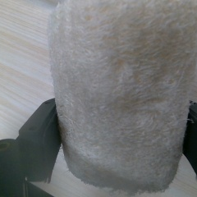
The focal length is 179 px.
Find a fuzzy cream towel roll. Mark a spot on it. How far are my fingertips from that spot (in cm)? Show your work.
Where the fingertips would meet: pixel (115, 108), depth ≈ 11.2 cm
Fuzzy cream towel roll: pixel (125, 93), depth ≈ 6.1 cm
Forward = object depth - fingertip depth = 6.1 - 11.2 = -5.1 cm
Right of the fingertips ≈ -0.1 cm
Down from the fingertips ≈ -0.8 cm
Straight-line distance = √(forward² + right² + down²) = √((-5.1)² + (-0.1)² + (-0.8)²) = 5.2 cm
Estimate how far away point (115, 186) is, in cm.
7.9
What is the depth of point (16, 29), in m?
0.153
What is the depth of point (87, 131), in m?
0.071
